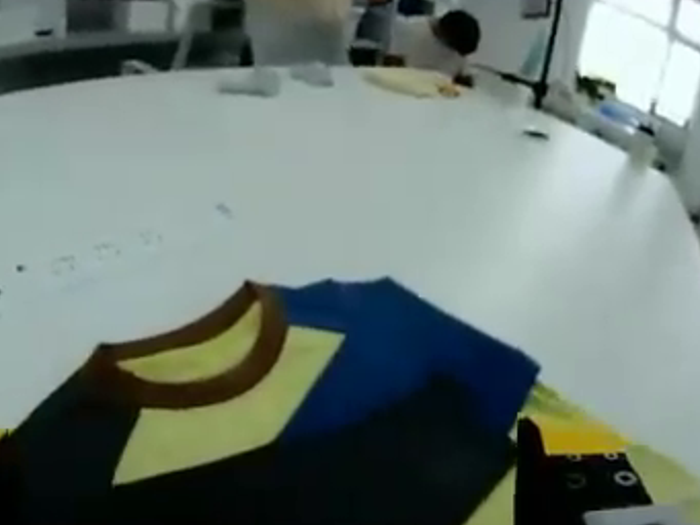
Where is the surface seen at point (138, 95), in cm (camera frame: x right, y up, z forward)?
(-37.2, 30.1, 67.5)

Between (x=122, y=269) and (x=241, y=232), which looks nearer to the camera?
(x=122, y=269)

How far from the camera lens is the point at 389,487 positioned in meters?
0.208

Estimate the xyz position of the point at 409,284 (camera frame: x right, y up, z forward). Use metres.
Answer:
(0.052, -0.019, 0.377)

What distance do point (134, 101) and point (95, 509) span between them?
68.1 cm

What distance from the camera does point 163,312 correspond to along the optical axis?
27.5 centimetres

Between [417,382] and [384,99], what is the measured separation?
2.854 ft

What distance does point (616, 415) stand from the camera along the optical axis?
0.955 feet

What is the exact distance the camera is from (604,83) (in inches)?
126.48

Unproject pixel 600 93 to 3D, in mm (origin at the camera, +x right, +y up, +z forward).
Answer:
(2214, 1348, 3087)

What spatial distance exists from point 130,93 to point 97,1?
1928mm

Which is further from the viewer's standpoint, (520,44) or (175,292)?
(520,44)

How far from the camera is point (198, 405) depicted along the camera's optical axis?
219 millimetres

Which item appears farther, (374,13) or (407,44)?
(374,13)

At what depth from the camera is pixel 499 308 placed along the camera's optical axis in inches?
14.82

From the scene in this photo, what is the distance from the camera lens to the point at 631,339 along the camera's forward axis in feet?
1.260

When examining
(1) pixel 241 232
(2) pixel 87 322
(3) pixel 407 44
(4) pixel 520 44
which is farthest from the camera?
(4) pixel 520 44

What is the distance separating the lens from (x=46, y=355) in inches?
8.37

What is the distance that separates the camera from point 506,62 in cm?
470.3

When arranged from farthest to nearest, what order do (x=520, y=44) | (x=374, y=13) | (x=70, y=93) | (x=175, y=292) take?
(x=520, y=44) > (x=374, y=13) > (x=70, y=93) > (x=175, y=292)

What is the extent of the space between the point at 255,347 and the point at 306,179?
0.284 m

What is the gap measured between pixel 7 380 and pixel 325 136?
56.6 cm
